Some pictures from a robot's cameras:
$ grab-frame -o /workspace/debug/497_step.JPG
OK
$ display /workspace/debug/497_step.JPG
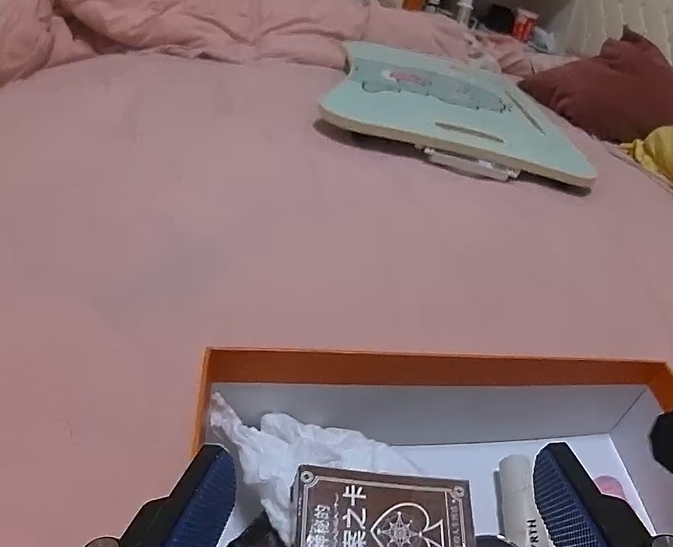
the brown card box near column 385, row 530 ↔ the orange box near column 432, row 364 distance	8.9 cm
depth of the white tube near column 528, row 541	17.9 cm
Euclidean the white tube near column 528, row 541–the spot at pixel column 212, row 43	97.4 cm
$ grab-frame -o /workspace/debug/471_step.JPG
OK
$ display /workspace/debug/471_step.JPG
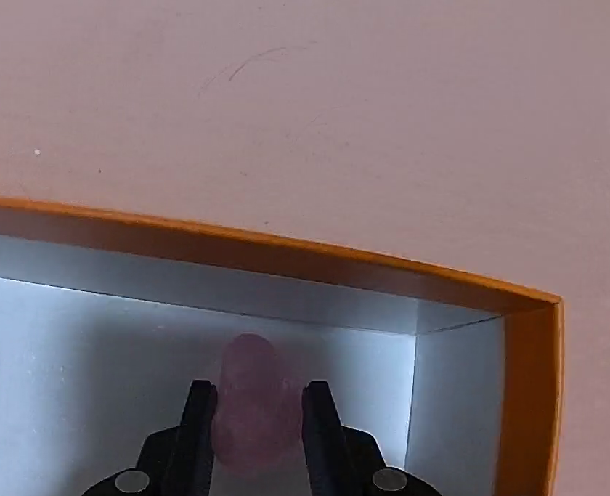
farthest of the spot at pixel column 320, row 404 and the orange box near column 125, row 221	the spot at pixel column 320, row 404
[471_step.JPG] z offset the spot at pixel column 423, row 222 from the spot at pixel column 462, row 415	3.7 cm
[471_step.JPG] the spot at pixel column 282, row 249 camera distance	7.5 cm
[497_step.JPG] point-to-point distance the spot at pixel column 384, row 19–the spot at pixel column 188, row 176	79.8 cm
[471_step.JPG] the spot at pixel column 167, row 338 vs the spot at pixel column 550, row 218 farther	the spot at pixel column 550, row 218
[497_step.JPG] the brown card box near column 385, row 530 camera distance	12.3 cm
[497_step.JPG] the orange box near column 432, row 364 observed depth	20.0 cm
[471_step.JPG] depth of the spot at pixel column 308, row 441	9.8 cm
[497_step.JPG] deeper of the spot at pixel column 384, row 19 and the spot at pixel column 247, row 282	the spot at pixel column 384, row 19
